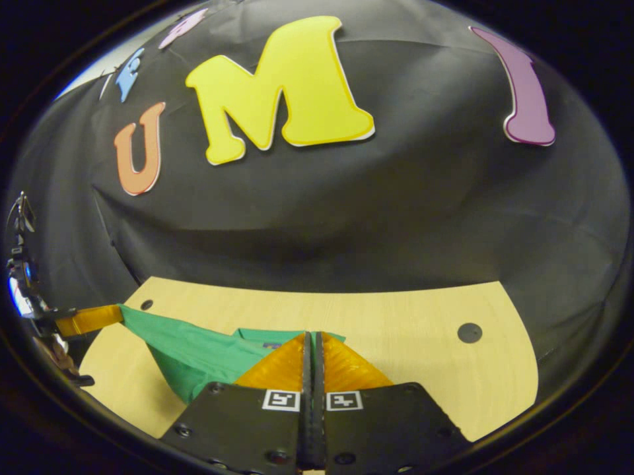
Checking point (208, 282) against point (214, 95), the one with less depth is point (214, 95).
Measured from the camera, point (316, 272) is 48.3 cm away.
Point (426, 237) is at a depth of 35.8 cm.
Measured from the camera, point (370, 247) is 40.6 cm away.
In camera coordinates, point (470, 328) has a depth of 28.9 cm.
The camera is separated from point (151, 185) by 44.5 cm.
